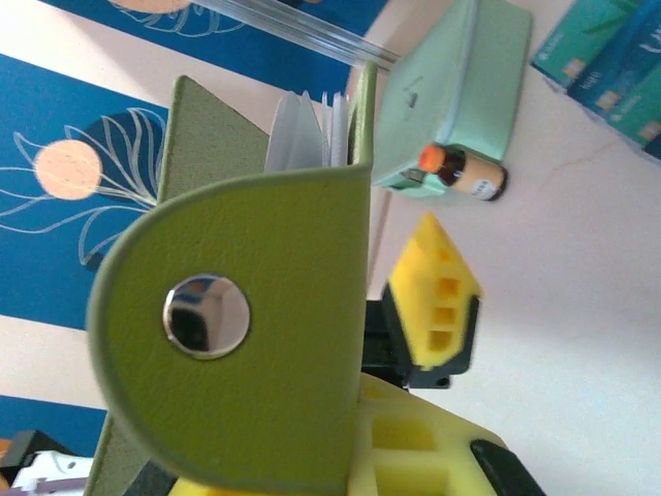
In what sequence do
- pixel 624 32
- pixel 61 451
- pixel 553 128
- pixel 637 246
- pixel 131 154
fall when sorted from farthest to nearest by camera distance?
1. pixel 131 154
2. pixel 553 128
3. pixel 61 451
4. pixel 637 246
5. pixel 624 32

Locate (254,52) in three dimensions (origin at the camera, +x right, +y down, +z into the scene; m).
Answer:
(-0.142, -0.376, 0.776)

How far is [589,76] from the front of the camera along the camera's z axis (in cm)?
26.8

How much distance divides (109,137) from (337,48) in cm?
46.0

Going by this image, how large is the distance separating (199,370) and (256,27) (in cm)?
85.6

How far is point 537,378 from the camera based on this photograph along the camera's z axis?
35.3 cm

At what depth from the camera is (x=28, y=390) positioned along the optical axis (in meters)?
0.661

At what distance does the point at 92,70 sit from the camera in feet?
2.287

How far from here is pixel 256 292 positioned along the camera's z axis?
5.6cm

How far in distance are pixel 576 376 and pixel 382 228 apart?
1.637 ft

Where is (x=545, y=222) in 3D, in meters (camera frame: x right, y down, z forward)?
(0.211, -0.025, 0.391)

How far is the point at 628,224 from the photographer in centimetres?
30.9

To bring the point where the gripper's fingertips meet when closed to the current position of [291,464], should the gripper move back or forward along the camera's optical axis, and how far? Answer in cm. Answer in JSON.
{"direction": "back", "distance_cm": 3.9}

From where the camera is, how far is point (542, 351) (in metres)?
0.354

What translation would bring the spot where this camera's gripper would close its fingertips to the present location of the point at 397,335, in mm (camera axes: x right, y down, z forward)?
(33, 11, 112)

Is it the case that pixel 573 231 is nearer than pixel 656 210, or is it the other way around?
pixel 656 210

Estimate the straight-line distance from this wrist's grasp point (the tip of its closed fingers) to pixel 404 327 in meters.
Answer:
0.109

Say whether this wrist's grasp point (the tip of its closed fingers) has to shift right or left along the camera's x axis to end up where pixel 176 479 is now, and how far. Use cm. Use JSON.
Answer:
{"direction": "left", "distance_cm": 2.2}

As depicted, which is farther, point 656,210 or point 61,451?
point 61,451

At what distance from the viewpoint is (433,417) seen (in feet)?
0.231

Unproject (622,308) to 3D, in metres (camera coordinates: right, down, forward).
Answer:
(0.218, 0.045, 0.297)

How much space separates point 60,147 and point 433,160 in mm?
620

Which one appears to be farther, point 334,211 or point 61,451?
point 61,451

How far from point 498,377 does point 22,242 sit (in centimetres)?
73.5

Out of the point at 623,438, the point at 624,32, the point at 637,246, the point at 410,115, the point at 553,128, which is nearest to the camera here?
the point at 624,32

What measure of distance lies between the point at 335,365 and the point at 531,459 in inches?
14.26

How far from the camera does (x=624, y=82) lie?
0.259 m
